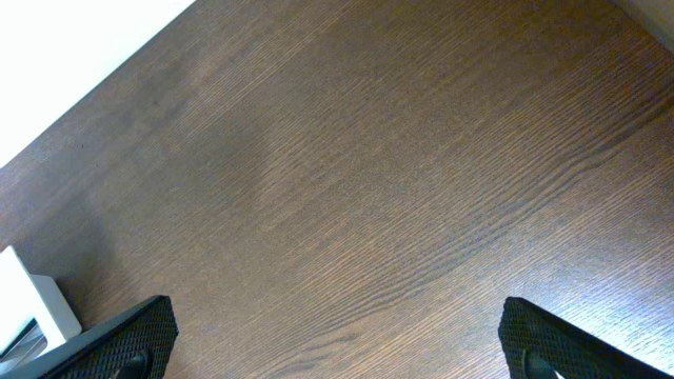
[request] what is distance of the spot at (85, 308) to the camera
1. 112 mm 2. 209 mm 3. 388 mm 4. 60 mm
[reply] 3
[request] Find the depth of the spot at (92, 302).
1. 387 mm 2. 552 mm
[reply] 1
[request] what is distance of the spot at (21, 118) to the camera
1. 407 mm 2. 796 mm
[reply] 1
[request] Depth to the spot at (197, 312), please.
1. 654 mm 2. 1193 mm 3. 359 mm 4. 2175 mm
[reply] 3
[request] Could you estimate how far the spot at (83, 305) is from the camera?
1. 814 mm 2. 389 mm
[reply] 2
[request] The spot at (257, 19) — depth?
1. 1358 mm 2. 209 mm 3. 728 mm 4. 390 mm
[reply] 4
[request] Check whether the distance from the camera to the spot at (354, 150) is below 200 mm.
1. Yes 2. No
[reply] 2
